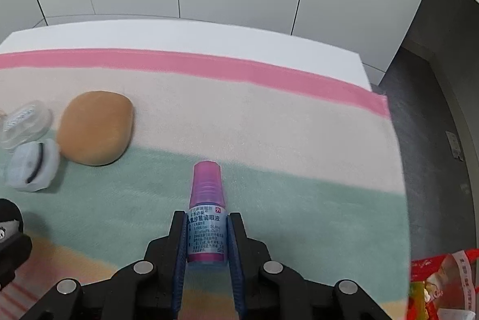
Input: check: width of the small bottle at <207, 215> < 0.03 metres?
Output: Yes.
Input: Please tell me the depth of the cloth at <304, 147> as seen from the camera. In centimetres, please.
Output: 17.6 centimetres.
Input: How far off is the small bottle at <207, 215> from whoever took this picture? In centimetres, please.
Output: 11.3 centimetres.
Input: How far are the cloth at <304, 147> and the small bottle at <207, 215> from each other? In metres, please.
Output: 0.103 metres.
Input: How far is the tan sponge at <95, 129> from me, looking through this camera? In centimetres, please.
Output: 16.8 centimetres.
